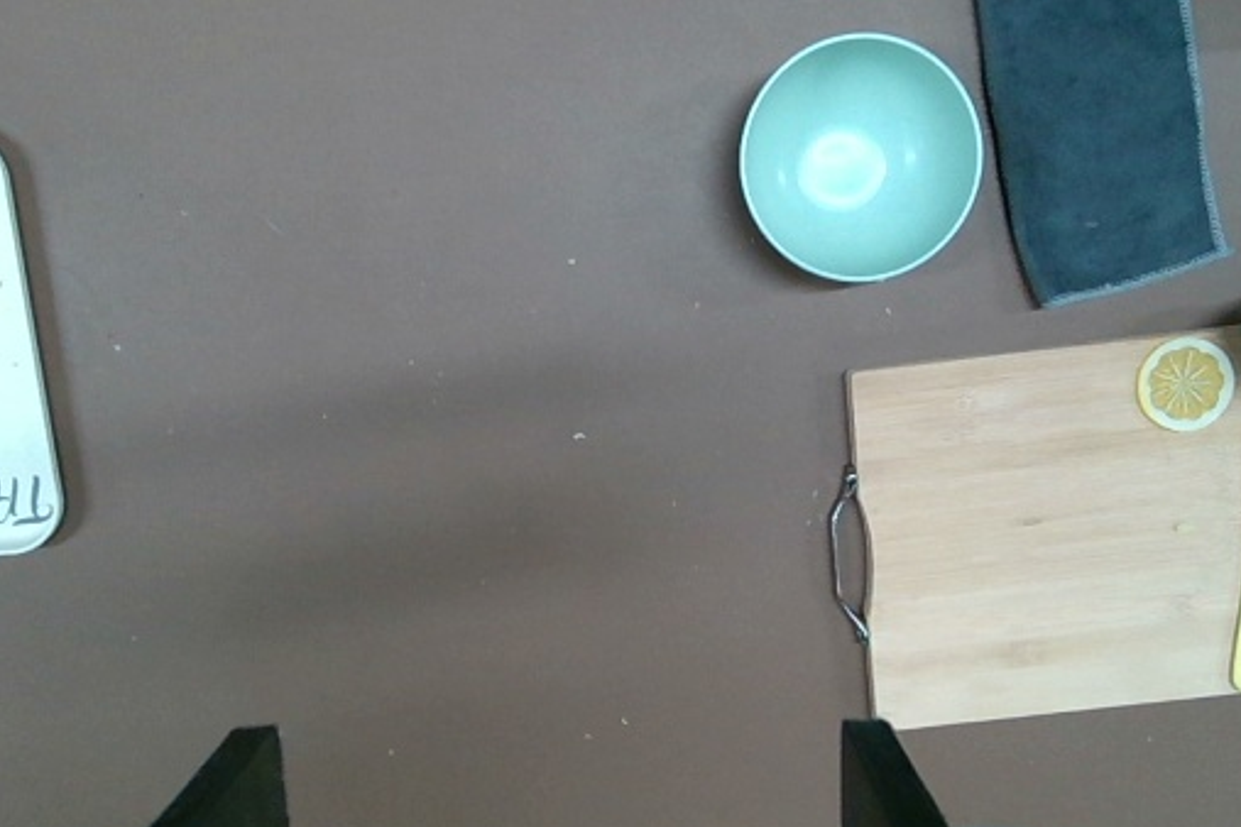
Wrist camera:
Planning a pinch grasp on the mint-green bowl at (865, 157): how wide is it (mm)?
Approximately 134 mm.
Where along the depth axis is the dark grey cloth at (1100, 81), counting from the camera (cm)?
Approximately 55.7 cm.
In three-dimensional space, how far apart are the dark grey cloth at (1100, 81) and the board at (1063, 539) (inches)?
Approximately 11.0 in.
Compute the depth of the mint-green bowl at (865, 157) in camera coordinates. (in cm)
Approximately 55.8 cm.
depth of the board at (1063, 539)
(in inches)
Approximately 23.4 in.
